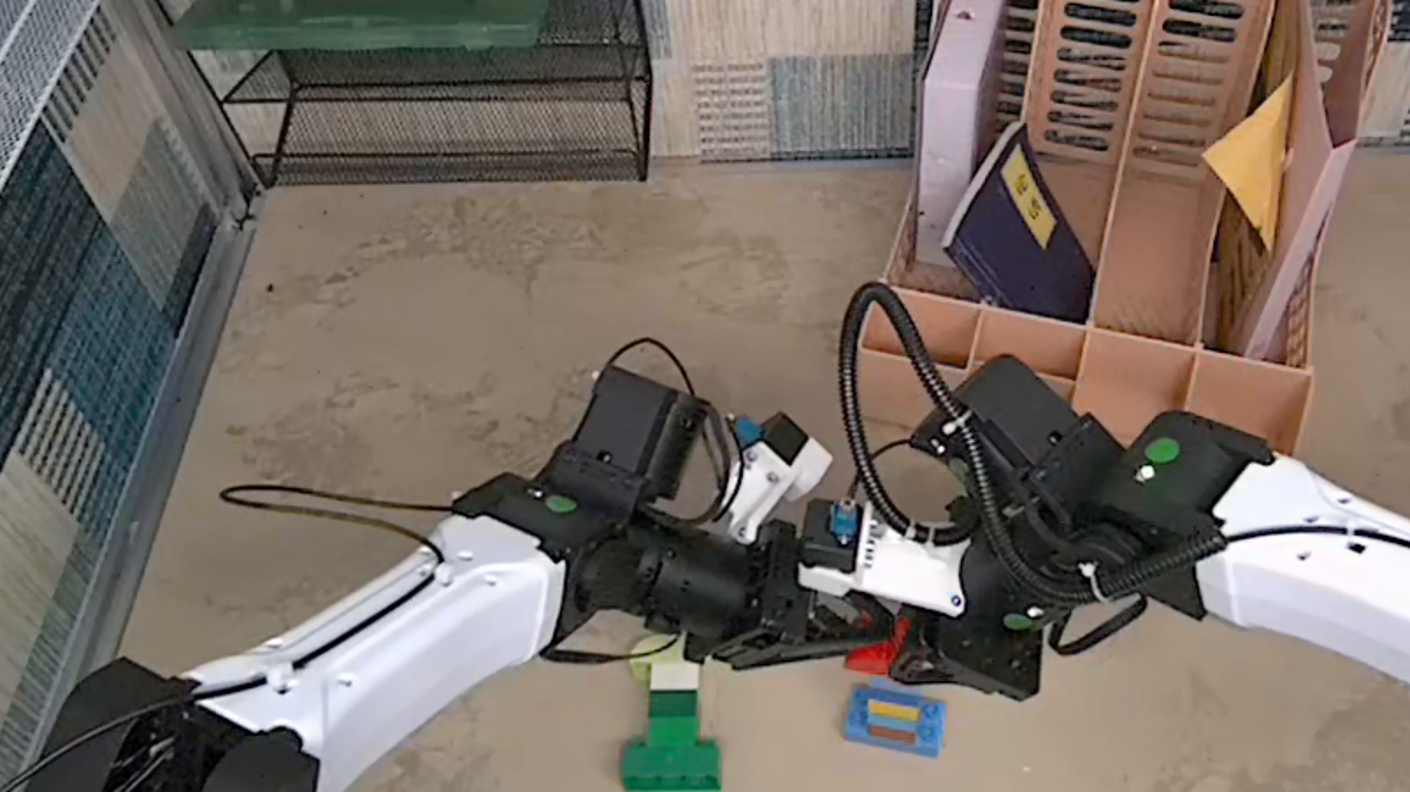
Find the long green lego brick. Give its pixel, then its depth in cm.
(648, 768), 86.5 cm
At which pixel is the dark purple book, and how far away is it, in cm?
(1014, 237), 104.3 cm
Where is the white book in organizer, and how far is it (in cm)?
(966, 72), 99.7 cm
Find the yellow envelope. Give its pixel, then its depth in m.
(1251, 160), 0.879 m
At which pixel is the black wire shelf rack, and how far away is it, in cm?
(339, 67), 116.9 cm
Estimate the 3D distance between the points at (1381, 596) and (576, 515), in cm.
36.6
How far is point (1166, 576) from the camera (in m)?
0.580
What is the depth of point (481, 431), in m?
1.058
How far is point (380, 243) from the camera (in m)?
1.179
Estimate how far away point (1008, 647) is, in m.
0.723
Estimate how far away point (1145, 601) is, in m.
0.603
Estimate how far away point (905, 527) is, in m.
0.703
